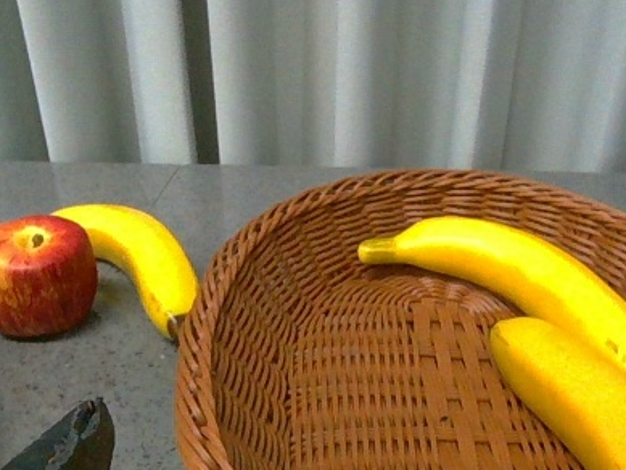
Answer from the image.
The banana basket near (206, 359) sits two hundred sixty-one millimetres from the camera.
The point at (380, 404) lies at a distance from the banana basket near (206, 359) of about ninety-nine millimetres.
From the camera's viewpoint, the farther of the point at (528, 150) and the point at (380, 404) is the point at (528, 150).
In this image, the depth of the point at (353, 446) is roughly two hundred ninety millimetres.
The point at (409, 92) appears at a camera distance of six hundred forty-four millimetres.
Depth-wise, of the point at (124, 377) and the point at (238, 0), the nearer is the point at (124, 377).
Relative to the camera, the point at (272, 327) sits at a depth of three hundred fifty millimetres.
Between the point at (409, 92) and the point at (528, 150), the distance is one hundred thirty-eight millimetres.
